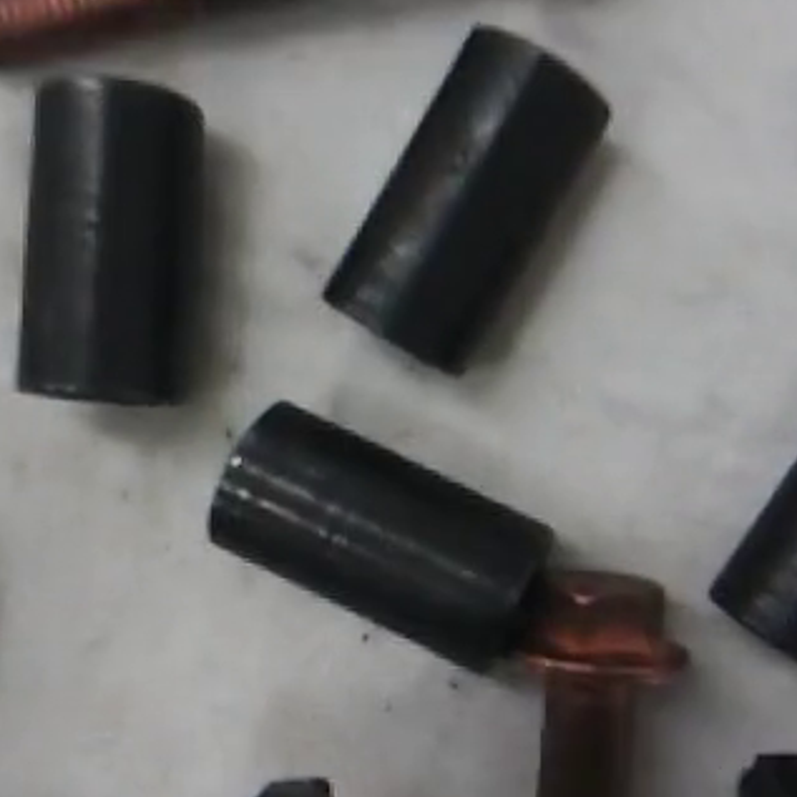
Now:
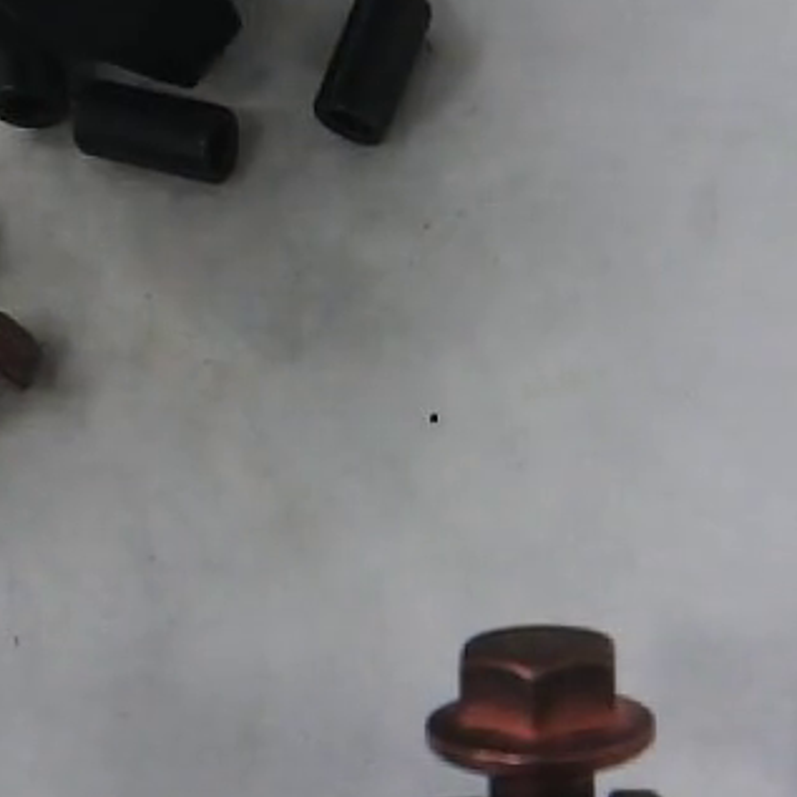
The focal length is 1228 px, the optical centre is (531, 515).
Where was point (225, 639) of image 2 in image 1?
out of view
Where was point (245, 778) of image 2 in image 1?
out of view
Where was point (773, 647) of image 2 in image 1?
out of view
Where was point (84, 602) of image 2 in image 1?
out of view
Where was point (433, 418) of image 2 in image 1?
out of view
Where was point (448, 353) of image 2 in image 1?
out of view
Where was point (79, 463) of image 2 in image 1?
out of view
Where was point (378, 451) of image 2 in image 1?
out of view
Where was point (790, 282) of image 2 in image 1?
out of view
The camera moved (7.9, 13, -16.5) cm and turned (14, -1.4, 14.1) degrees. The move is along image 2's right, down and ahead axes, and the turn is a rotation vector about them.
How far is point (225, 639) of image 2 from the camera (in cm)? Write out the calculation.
In image 1: out of view, so can't triangulate
Estimated depth ≈ 27.3 cm
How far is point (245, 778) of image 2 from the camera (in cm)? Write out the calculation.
In image 1: out of view, so can't triangulate
Estimated depth ≈ 26.7 cm
